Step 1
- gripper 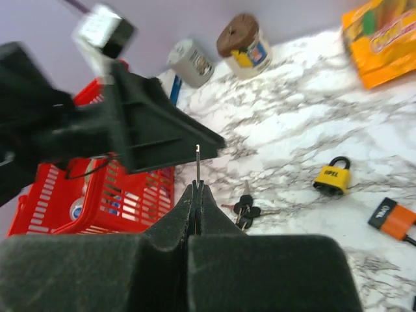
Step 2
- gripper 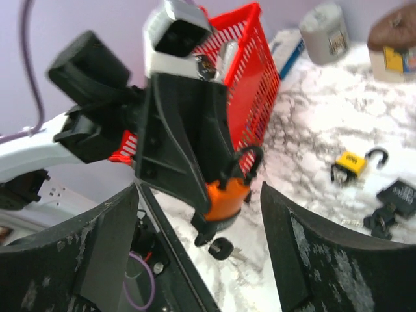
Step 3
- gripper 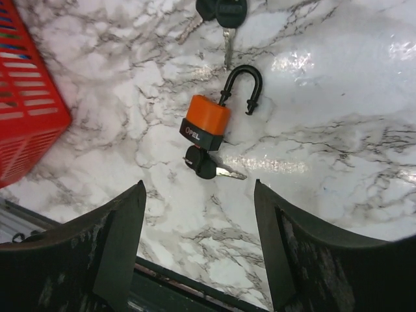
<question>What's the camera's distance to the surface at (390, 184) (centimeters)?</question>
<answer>Approximately 19.5 centimeters</answer>
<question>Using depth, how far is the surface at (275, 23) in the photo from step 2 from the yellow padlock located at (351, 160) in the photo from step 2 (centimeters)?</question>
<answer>Approximately 61.5 centimeters</answer>
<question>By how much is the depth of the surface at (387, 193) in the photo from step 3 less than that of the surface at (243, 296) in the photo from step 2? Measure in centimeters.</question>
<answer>30.1 centimeters</answer>
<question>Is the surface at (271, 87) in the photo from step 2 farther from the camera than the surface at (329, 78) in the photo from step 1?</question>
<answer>Yes</answer>
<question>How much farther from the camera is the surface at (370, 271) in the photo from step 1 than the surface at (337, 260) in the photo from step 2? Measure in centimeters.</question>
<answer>28.4 centimeters</answer>
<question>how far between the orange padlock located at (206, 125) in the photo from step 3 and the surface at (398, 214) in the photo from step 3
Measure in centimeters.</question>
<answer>Approximately 17.3 centimeters</answer>
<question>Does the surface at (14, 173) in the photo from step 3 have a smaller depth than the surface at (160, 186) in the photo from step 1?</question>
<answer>Yes</answer>
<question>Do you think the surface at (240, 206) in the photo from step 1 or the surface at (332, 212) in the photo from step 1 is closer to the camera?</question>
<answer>The surface at (332, 212) in the photo from step 1</answer>
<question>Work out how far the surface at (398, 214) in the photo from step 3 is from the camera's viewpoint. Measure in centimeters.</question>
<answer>Approximately 19.8 centimeters</answer>
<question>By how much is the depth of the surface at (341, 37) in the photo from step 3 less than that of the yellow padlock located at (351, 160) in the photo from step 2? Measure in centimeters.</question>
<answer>30.4 centimeters</answer>
